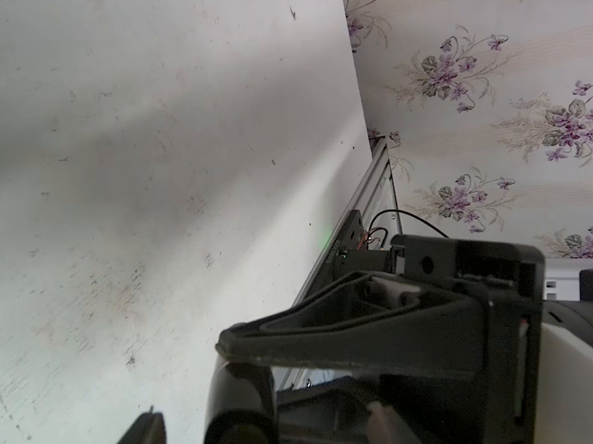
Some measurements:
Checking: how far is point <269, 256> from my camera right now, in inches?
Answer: 13.7 in
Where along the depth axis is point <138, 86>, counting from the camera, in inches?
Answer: 8.5 in
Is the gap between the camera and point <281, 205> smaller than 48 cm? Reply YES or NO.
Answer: YES
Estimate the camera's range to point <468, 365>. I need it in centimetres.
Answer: 12.4 cm
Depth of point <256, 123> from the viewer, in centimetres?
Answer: 33.1 cm
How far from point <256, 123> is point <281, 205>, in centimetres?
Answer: 7.8 cm
